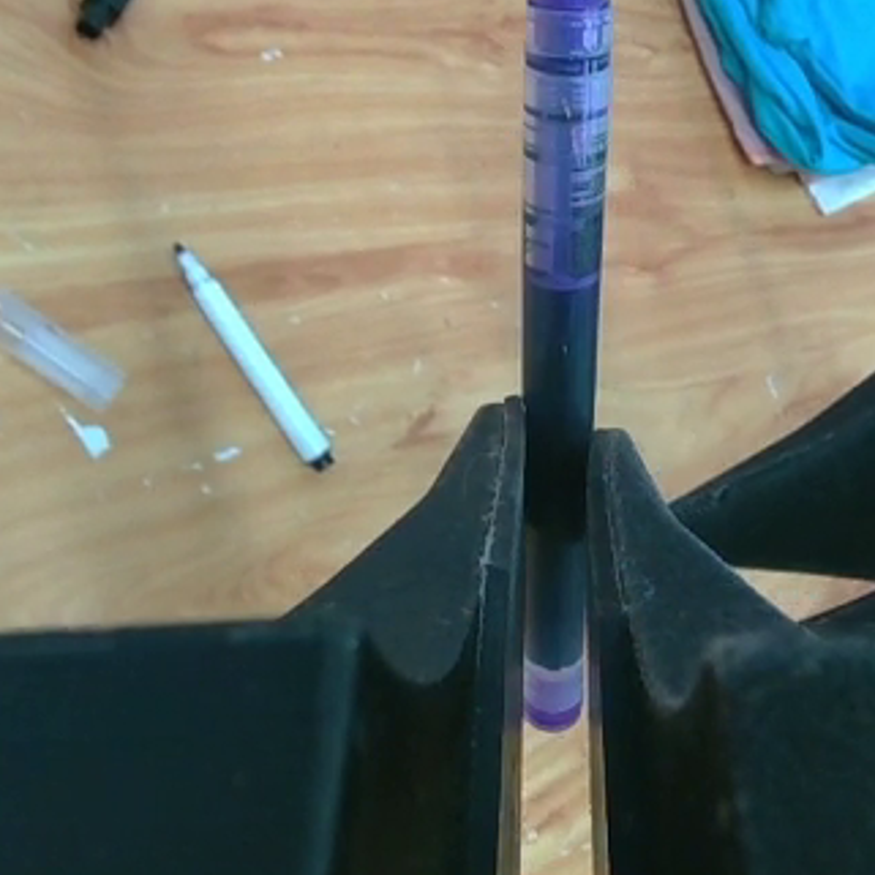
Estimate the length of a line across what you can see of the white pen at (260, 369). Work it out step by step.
Actual size ≈ 8.6 cm
Endpoints: (176, 246), (327, 466)
Size in the image = √((327 − 176)² + (466 − 246)²) = 267 px
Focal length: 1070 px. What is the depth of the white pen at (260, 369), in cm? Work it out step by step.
Depth = focal length × actual size / size in the image = 1070 × 8.6 / 267 = 34.5 cm
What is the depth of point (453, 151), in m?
0.442
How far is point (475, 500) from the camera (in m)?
0.109
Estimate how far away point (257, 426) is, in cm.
34.5
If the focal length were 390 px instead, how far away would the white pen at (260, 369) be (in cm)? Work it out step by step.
Depth = focal length × actual size / size in the image = 390 × 8.6 / 267 = 12.6 cm
